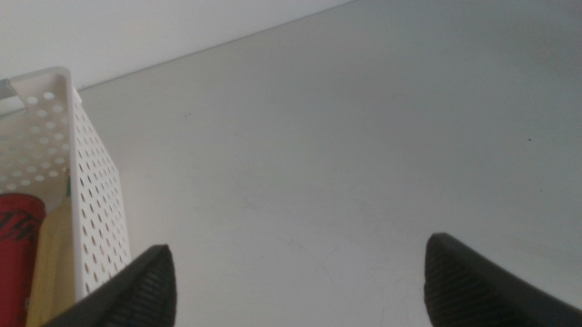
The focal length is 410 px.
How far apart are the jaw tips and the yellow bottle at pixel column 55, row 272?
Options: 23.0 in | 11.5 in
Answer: 11.5 in
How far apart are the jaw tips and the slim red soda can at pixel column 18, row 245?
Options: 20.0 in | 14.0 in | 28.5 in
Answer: 14.0 in
